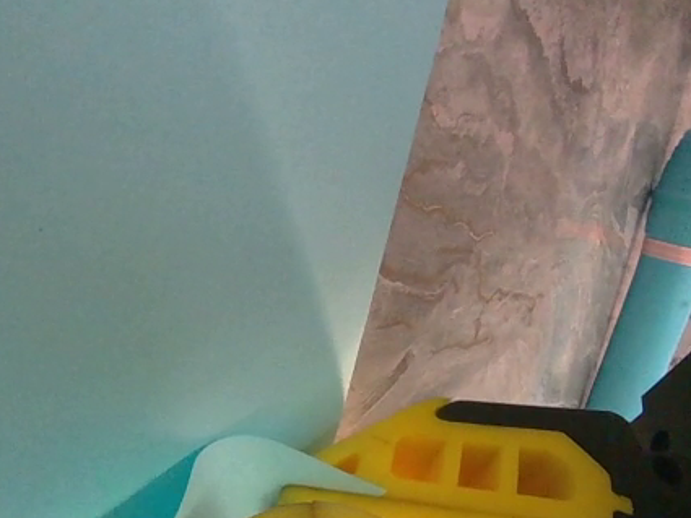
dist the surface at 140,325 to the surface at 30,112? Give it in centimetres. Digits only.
3.4

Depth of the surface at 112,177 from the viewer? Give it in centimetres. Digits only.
8.2

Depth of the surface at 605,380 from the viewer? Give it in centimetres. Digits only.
37.7

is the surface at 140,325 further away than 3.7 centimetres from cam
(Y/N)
Y

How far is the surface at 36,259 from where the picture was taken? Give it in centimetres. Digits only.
7.5

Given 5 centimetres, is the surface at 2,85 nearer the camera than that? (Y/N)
N

